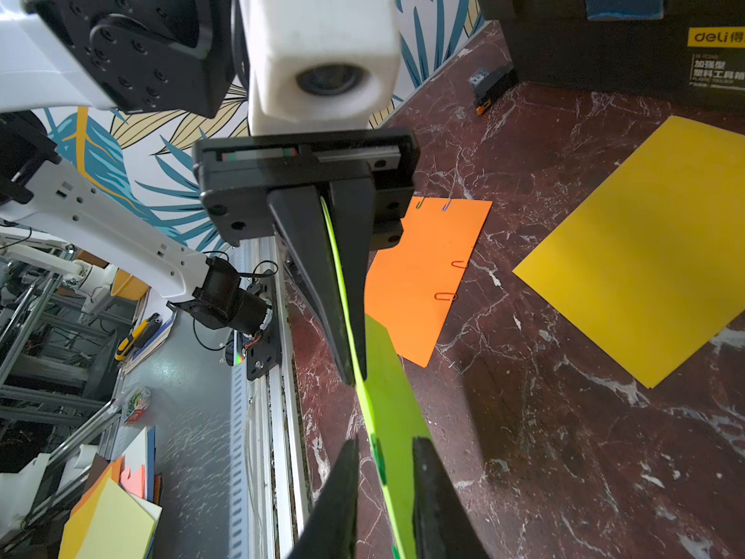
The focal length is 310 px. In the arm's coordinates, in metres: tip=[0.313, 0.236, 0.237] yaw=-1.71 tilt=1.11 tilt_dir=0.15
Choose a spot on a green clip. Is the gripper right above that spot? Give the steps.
Green clip: at (374, 441)
Where the gripper would land: (522, 479)
Gap right in the image ≈ -0.011 m
Gap up in the image ≈ 0.006 m
Image right, in the arm's axes = (cos(yaw), sin(yaw)) = (cos(-1.71), sin(-1.71)) = (-0.139, -0.990)
Image up, in the arm's axes = (-sin(yaw), cos(yaw)) = (0.990, -0.139)
Move = gap right × image right + gap up × image up = -0.011 × (-0.139, -0.990) + 0.006 × (0.990, -0.139) = (0.007, 0.010) m
Goal = tip + move = (0.313, 0.236) + (0.007, 0.010) = (0.320, 0.246) m
Length of the move = √(0.007² + 0.010²) = 0.012 m
Lined up (within 0.02 m)? 0.012 < 0.02, so yes
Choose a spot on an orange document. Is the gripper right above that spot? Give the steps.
Orange document: at (414, 276)
Where the gripper would land: (522, 479)
Gap right in the image ≈ -0.090 m
Gap up in the image ≈ 0.217 m
Image right, in the arm's axes = (cos(yaw), sin(yaw)) = (cos(-1.71), sin(-1.71)) = (-0.139, -0.990)
Image up, in the arm's axes = (-sin(yaw), cos(yaw)) = (0.990, -0.139)
Move = gap right × image right + gap up × image up = -0.090 × (-0.139, -0.990) + 0.217 × (0.990, -0.139) = (0.227, 0.059) m
Goal = tip + move = (0.313, 0.236) + (0.227, 0.059) = (0.540, 0.295) m
Length of the move = √(0.227² + 0.059²) = 0.235 m
Lined up (within 0.02 m)? 0.235 ≥ 0.02, so no
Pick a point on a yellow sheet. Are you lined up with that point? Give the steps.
Yellow sheet: at (715, 208)
Where the gripper would land: (522, 479)
Gap right in the image ≈ 0.197 m
Gap up in the image ≈ 0.181 m
Image right, in the arm's axes = (cos(yaw), sin(yaw)) = (cos(-1.71), sin(-1.71)) = (-0.139, -0.990)
Image up, in the arm's axes = (-sin(yaw), cos(yaw)) = (0.990, -0.139)
Move = gap right × image right + gap up × image up = 0.197 × (-0.139, -0.990) + 0.181 × (0.990, -0.139) = (0.152, -0.220) m
Goal = tip + move = (0.313, 0.236) + (0.152, -0.220) = (0.465, 0.016) m
Length of the move = √(0.152² + (-0.220)²) = 0.267 m
Lined up (within 0.02 m)? 0.267 ≥ 0.02, so no
